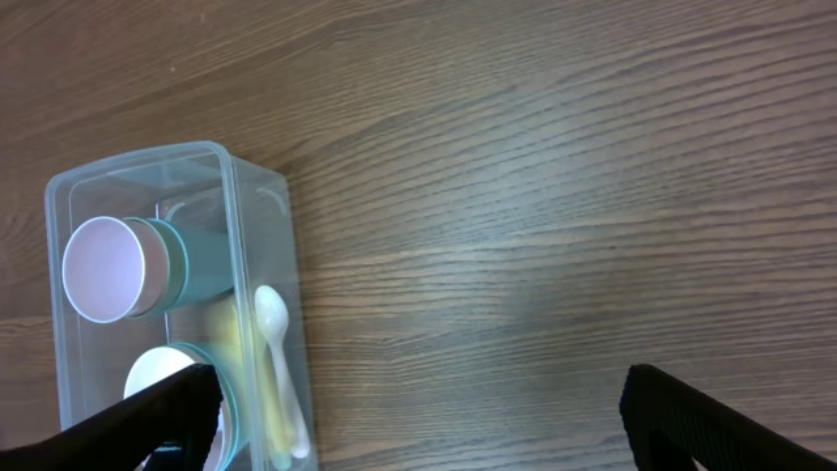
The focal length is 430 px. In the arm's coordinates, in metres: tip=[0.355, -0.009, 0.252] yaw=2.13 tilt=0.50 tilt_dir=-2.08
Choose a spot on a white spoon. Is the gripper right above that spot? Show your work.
White spoon: at (271, 309)
Spot straight below the gripper: (497, 280)
Gap right in the image ≈ -0.194 m
Gap up in the image ≈ -0.029 m
Image right, in the arm's axes = (cos(yaw), sin(yaw)) = (cos(2.13), sin(2.13)) = (-0.531, 0.848)
Image up, in the arm's axes = (-sin(yaw), cos(yaw)) = (-0.848, -0.531)
Move = gap right × image right + gap up × image up = -0.194 × (-0.531, 0.848) + (-0.029) × (-0.848, -0.531) = (0.128, -0.149) m
Target = tip + move = (0.355, -0.009) + (0.128, -0.149) = (0.483, -0.158) m
Length of the move = √(0.128² + (-0.149)²) = 0.196 m
Lined up (within 0.02 m)? 0.196 ≥ 0.02, so no
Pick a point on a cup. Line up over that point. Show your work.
Cup: at (114, 263)
Spot straight below the gripper: (497, 280)
Gap right in the image ≈ -0.257 m
Gap up in the image ≈ 0.015 m
Image right, in the arm's axes = (cos(yaw), sin(yaw)) = (cos(2.13), sin(2.13)) = (-0.531, 0.848)
Image up, in the arm's axes = (-sin(yaw), cos(yaw)) = (-0.848, -0.531)
Move = gap right × image right + gap up × image up = -0.257 × (-0.531, 0.848) + 0.015 × (-0.848, -0.531) = (0.124, -0.226) m
Target = tip + move = (0.355, -0.009) + (0.124, -0.226) = (0.479, -0.235) m
Length of the move = √(0.124² + (-0.226)²) = 0.258 m
Lined up before moving (within 0.02 m)? 0.258 ≥ 0.02, so no
